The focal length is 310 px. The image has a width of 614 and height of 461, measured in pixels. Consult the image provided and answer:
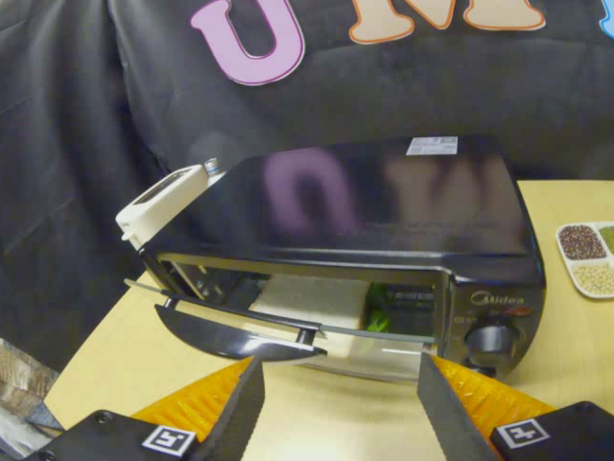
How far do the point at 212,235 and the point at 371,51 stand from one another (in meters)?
0.51

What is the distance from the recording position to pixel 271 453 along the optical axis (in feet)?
0.75

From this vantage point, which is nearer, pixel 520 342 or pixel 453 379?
pixel 453 379

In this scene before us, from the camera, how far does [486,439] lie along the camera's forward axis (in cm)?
5.8

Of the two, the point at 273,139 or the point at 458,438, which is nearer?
the point at 458,438

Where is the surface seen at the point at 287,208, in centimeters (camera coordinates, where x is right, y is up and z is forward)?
(-1.7, 2.1, 26.0)

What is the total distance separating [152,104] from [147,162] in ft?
0.68

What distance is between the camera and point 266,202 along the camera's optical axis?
28.3 centimetres

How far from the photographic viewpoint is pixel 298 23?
50.8 cm

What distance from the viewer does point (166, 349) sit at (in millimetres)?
402

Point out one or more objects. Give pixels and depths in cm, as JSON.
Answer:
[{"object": "glossy black toaster oven", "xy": [382, 237], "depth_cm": 18.8}]

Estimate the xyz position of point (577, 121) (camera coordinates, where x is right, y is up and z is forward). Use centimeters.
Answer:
(49.7, 24.6, 38.0)

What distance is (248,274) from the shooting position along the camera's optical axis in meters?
0.38

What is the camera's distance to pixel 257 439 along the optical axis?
0.25 metres

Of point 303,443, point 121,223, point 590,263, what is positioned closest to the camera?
point 303,443

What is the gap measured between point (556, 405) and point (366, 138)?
25.36 inches

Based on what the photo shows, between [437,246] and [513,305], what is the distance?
0.190ft

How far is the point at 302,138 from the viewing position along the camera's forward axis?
723 millimetres
